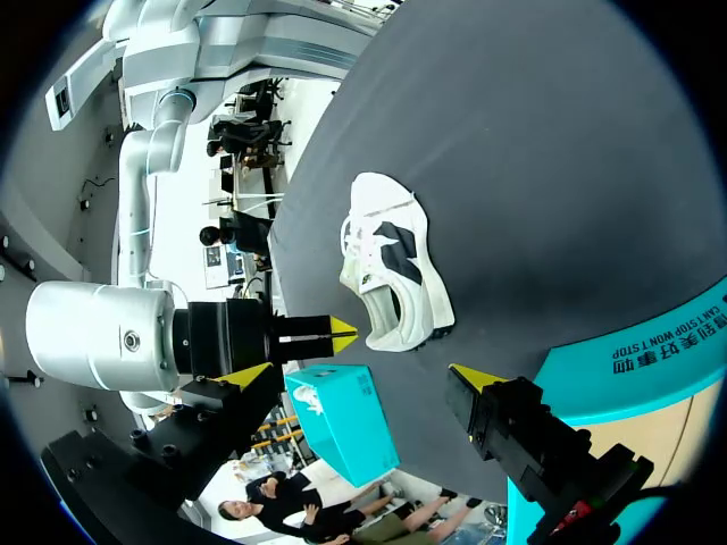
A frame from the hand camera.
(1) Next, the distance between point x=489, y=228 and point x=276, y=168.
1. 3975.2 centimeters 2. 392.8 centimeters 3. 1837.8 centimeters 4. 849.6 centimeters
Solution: 2. 392.8 centimeters
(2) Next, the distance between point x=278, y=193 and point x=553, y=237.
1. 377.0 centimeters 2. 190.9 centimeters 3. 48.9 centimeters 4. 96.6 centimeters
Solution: 1. 377.0 centimeters
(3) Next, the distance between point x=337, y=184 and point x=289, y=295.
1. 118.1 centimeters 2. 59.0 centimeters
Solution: 2. 59.0 centimeters
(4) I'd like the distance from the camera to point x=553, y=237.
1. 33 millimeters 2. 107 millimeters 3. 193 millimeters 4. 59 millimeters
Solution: 3. 193 millimeters
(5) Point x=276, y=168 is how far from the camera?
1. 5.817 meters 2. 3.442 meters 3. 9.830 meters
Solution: 2. 3.442 meters
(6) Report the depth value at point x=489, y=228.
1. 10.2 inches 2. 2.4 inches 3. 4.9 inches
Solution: 1. 10.2 inches
